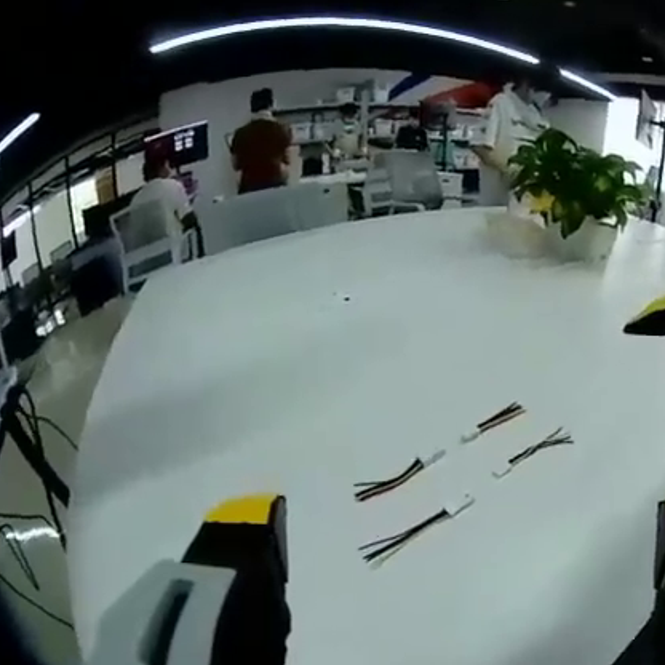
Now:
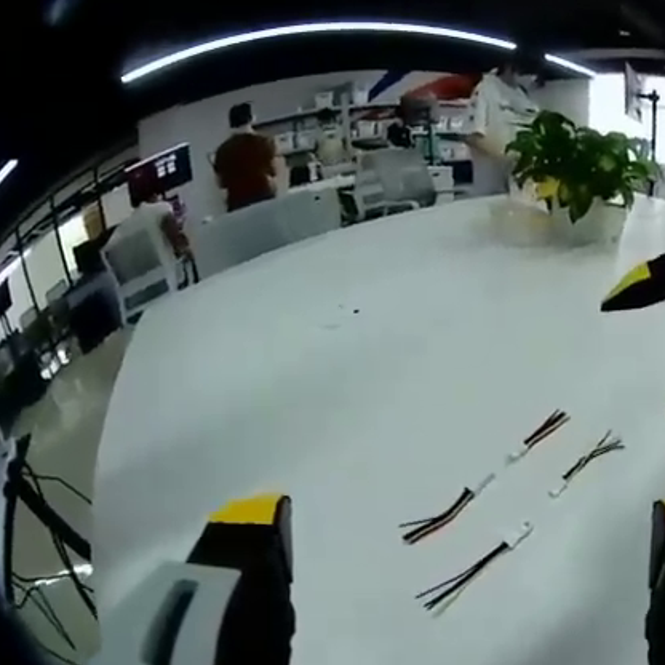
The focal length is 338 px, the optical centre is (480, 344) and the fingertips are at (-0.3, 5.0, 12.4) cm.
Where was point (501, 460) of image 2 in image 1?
[454, 439]
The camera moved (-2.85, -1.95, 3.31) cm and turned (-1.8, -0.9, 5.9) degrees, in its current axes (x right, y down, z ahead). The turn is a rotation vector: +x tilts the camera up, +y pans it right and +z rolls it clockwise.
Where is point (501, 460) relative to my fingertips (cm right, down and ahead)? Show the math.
In image 1: (454, 439)
Lens distortion: small
Corrected for the turn = (454, 439) rotated by (1.8, 0.9, -5.9) degrees = (469, 429)
Shift in x = 469 - 501 = -32 px
Pixels from centre = 469 - 480 = -11 px
Depth = (focal length · move right - pixels from centre · move ahead) / shift = (338 · (-2.85) - (-11) · 3.31) / (-32) = (-963.3 - (-36.41)) / (-32) = -926.89 / (-32) = 29.0 cm
Right of the camera ≈ 1.9 cm
Down from the camera ≈ 10.4 cm
From the fingertips = (right, down, depth) - fingertips = (1.9, 10.4, 29.0) - (-0.3, 5.0, 12.4) = (2.2, 5.4, 16.6) cm
Would closing now pinch that exact spot? no
